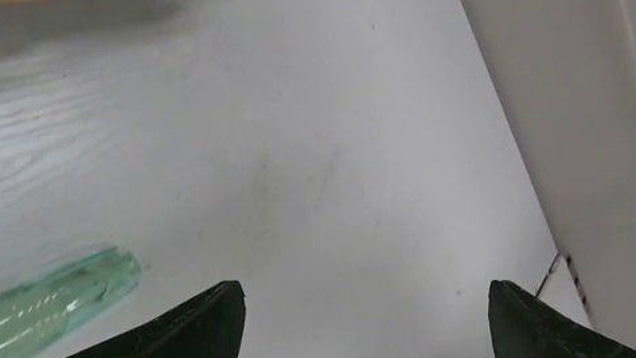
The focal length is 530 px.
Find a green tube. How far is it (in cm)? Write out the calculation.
Location: (30, 314)
Edge pixels: (20, 284), (50, 344)
Size in the image = √((50 - 20)² + (344 - 284)²) = 67 px
Real size ≈ 2.5 cm
Distance from the camera = focal length · real size / size in the image = 530 · 2.5 / 67 = 19.8 cm
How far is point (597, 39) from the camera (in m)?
0.521
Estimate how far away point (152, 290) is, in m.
0.241
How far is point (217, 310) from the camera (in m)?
0.125
